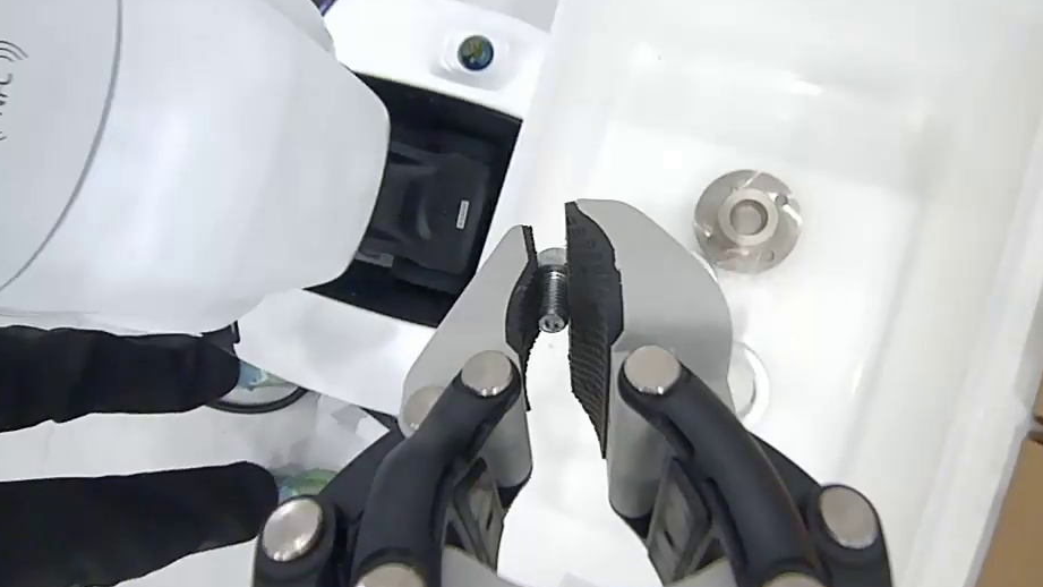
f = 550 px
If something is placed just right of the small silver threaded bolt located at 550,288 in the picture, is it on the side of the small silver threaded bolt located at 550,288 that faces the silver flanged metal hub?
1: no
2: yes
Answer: 2: yes
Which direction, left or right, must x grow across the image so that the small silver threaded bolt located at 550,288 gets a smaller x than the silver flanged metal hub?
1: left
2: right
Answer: 2: right
